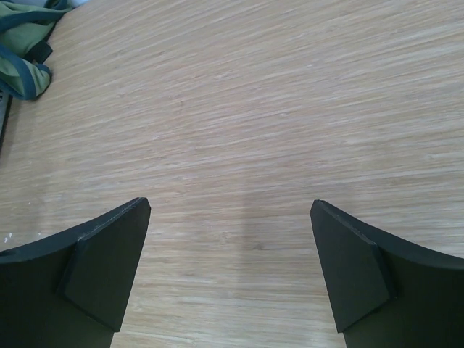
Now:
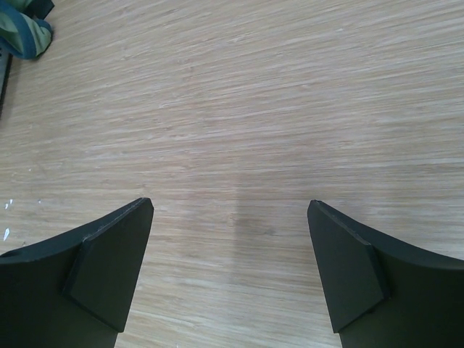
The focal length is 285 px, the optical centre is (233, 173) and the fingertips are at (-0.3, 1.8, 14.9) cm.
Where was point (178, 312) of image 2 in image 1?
[177, 329]
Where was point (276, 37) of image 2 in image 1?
[255, 73]
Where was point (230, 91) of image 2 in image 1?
[217, 122]
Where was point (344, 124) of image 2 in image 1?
[318, 146]
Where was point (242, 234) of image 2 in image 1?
[234, 251]
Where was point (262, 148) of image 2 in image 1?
[247, 172]
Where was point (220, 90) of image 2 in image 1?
[208, 121]
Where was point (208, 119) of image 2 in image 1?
[198, 147]
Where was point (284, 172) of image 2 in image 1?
[269, 192]
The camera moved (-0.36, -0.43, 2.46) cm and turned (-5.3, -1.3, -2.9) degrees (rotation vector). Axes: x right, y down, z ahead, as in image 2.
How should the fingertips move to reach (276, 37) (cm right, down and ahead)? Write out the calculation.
In image 1: (255, 73)
Lens distortion: small
Without the rotation = (255, 73) rotated by (5.3, 1.3, 2.9) degrees = (268, 44)
Disparity in x = 268 - 276 = -8 px, too small to triangulate
Depth by eye: about 26.8 cm
Right of the camera: about 4.1 cm
Down from the camera: about -13.0 cm
Offset = (right, down, depth) - fingertips = (4.1, -13.0, 26.8) - (-0.3, 1.8, 14.9) = (4.4, -14.8, 11.9) cm
Is that point where the fingertips would close? no
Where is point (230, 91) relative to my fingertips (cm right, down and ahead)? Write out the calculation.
In image 1: (217, 122)
Lens distortion: small
Without the rotation = (217, 122) rotated by (5.3, 1.3, 2.9) degrees = (227, 94)
Disparity in x = 227 - 230 = -3 px, too small to triangulate
Depth by eye: about 27.4 cm
Right of the camera = (x - centre x) * depth / focal length = (230 - 233) * 27.4 / 285 = -0.3 cm
Down from the camera = (y - centre y) * depth / focal length = (91 - 173) * 27.4 / 285 = -7.9 cm
Offset = (right, down, depth) - fingertips = (-0.3, -7.9, 27.4) - (-0.3, 1.8, 14.9) = (0.0, -9.7, 12.5) cm
Is that point where the fingertips would close? no
